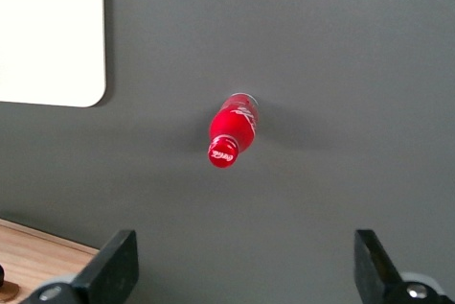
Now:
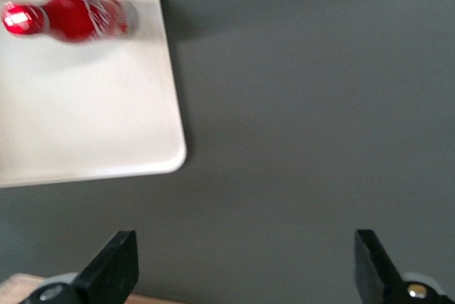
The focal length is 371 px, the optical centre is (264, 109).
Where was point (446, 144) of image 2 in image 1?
[349, 123]
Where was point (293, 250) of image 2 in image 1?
[194, 203]
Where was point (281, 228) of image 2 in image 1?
[186, 180]
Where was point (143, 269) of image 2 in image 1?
[44, 202]
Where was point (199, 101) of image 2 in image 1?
[126, 43]
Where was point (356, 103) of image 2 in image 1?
[274, 71]
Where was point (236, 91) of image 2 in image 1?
[163, 40]
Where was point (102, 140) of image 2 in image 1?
[22, 65]
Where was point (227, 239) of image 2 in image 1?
[133, 183]
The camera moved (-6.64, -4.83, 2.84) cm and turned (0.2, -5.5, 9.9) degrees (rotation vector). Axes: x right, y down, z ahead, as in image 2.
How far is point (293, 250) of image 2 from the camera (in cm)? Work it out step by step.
Match in image 1: (194, 203)
Lens distortion: small
Without the rotation = (194, 203) rotated by (-0.2, 5.5, -9.9) degrees = (247, 211)
Disparity in x = 247 - 293 = -46 px
Pixels from centre = 247 - 264 = -17 px
Depth = (focal length * move right - pixels from centre * move ahead) / disparity = (371 * (-6.64) - (-17) * 2.84) / (-46) = (-2463.44 - (-48.28)) / (-46) = -2415.16 / (-46) = 52.5 cm
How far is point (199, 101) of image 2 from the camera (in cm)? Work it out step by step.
Match in image 1: (126, 43)
Lens distortion: small
Without the rotation = (126, 43) rotated by (-0.2, 5.5, -9.9) degrees = (156, 67)
Disparity in x = 156 - 199 = -43 px
Pixels from centre = 156 - 264 = -108 px
Depth = (focal length * move right - pixels from centre * move ahead) / disparity = (371 * (-6.64) - (-108) * 2.84) / (-43) = (-2463.44 - (-306.72)) / (-43) = -2156.72 / (-43) = 50.2 cm
